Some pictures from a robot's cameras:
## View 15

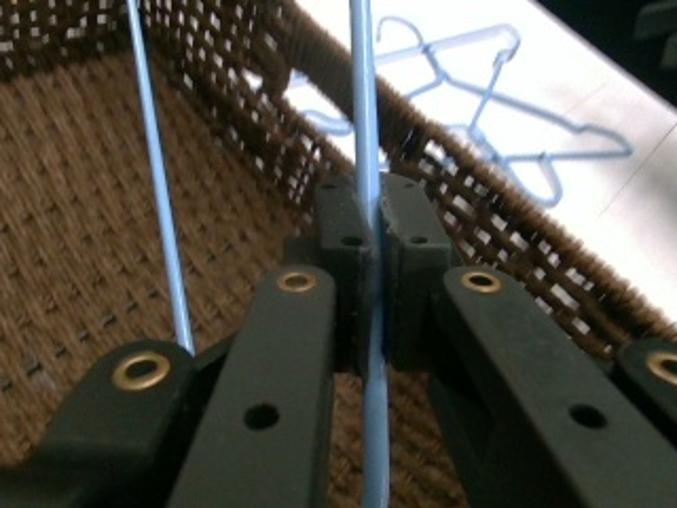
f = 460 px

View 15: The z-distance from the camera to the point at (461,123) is 416 mm.
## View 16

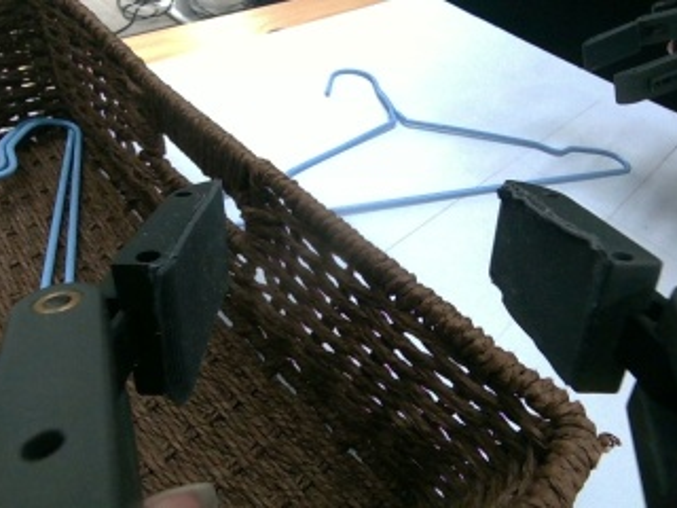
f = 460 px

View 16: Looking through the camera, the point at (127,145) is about 267 mm away.
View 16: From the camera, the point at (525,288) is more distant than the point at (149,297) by 26 mm.
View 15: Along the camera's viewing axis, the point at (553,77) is 522 mm out.
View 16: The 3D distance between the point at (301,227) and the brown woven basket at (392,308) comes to 48 mm.
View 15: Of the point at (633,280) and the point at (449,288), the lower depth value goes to the point at (449,288).
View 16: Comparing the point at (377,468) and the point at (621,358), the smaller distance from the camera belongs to the point at (621,358).
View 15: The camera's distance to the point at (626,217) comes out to 423 mm.
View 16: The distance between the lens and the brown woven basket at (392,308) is 159 mm.
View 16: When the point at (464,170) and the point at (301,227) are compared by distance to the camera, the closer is the point at (301,227).
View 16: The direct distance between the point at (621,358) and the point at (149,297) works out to 83 mm.
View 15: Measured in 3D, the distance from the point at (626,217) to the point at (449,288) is 426 mm.
